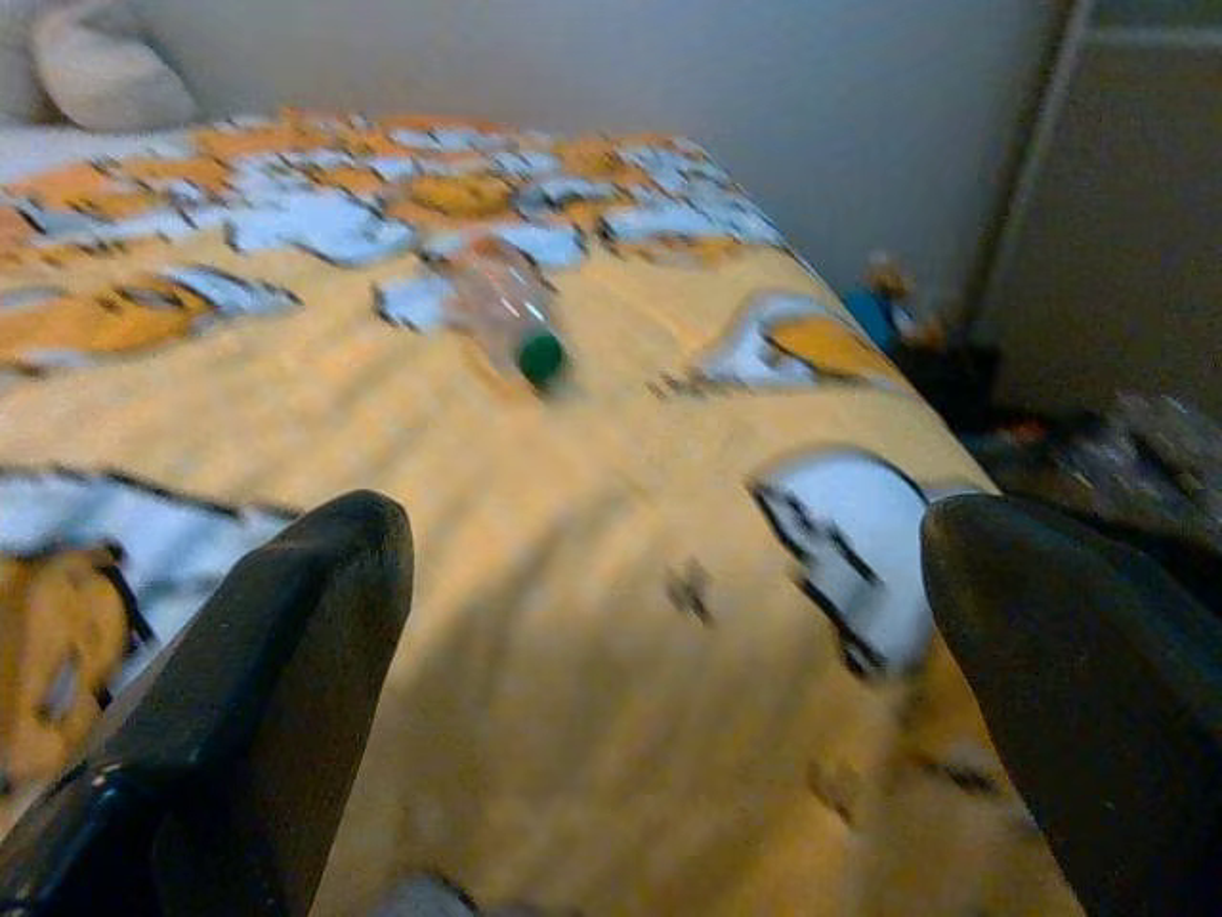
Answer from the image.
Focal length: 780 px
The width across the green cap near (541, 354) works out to 2.8 cm.
